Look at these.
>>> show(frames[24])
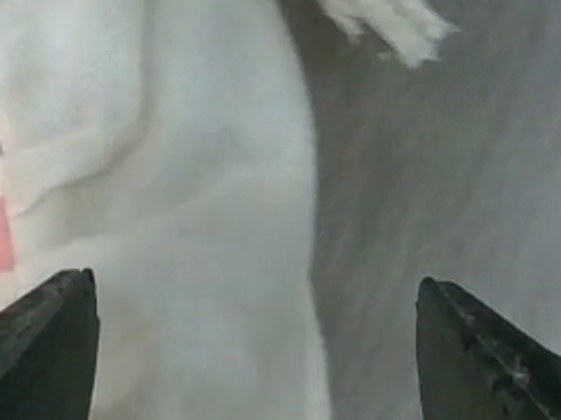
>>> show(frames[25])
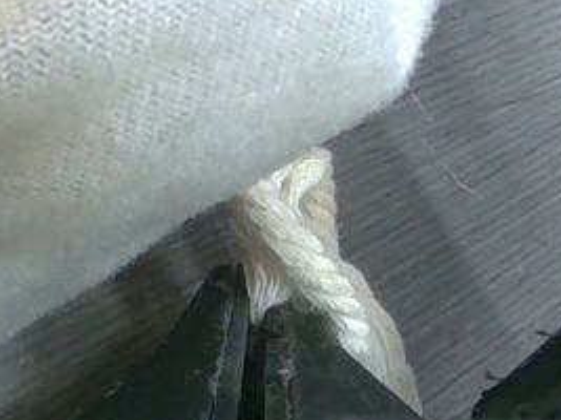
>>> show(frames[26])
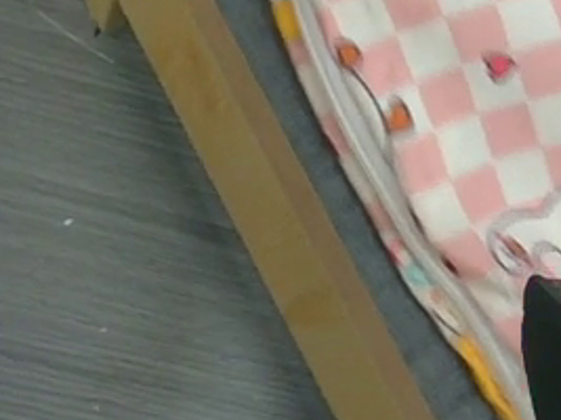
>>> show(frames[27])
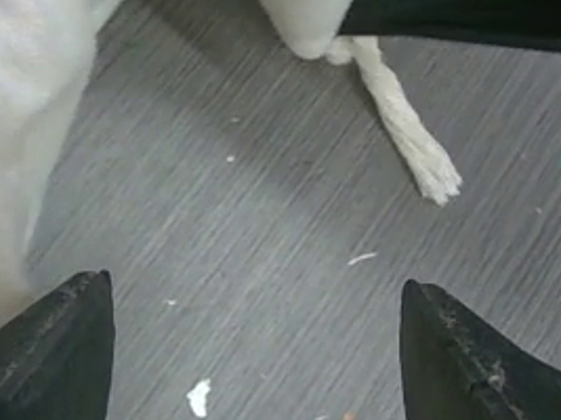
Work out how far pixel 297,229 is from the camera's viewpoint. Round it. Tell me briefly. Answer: That's 27 centimeters.
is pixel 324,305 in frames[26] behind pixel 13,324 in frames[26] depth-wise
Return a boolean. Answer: false
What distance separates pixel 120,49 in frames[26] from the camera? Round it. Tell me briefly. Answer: Maybe 38 centimeters.
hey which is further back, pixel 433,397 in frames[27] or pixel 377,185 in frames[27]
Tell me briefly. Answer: The farther one is pixel 377,185 in frames[27].
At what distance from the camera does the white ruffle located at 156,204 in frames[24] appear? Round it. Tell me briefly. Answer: Close to 17 centimeters.
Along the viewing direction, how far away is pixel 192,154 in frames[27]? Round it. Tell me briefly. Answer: About 26 centimeters from the camera.
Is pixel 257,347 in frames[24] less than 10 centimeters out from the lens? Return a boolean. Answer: false
